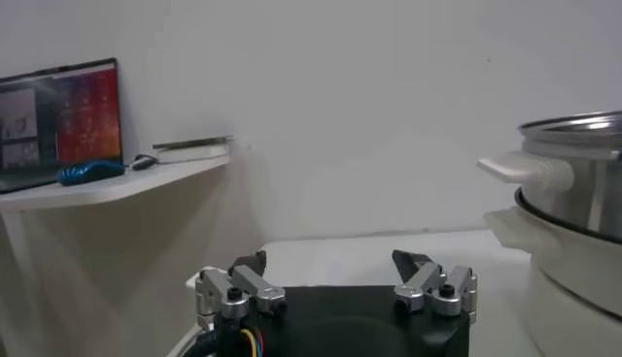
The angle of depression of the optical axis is 11 deg.
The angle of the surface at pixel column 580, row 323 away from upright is 7 deg.
